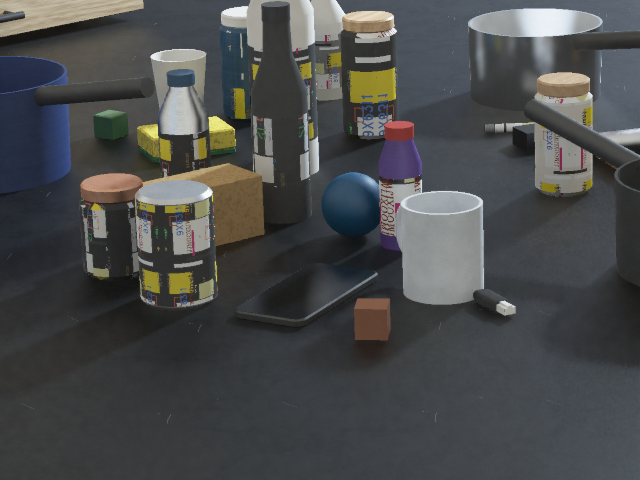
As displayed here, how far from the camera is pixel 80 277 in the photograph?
7.461 feet

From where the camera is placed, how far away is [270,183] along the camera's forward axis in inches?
95.00

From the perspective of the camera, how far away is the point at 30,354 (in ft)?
6.78

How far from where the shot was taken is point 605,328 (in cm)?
208.1

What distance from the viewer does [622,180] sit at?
224.6 cm

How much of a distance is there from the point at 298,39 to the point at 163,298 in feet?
1.60

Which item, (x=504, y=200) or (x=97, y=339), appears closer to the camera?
(x=97, y=339)

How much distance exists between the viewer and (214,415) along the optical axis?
1.91 m

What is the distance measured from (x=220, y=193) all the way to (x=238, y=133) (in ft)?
1.48

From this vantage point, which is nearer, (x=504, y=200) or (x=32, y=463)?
(x=32, y=463)

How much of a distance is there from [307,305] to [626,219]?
0.32 meters

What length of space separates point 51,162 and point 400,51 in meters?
0.73

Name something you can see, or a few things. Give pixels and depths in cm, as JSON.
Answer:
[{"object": "plug", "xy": [493, 302], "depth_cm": 212.6}]

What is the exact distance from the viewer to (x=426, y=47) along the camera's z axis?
3199 mm

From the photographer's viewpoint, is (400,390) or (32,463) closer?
(32,463)

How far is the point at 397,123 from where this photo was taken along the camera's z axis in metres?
2.31

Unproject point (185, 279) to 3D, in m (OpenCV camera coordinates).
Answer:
(-0.127, 0.037, 2.157)

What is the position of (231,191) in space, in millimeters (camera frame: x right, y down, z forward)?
(-91, -50, 2350)
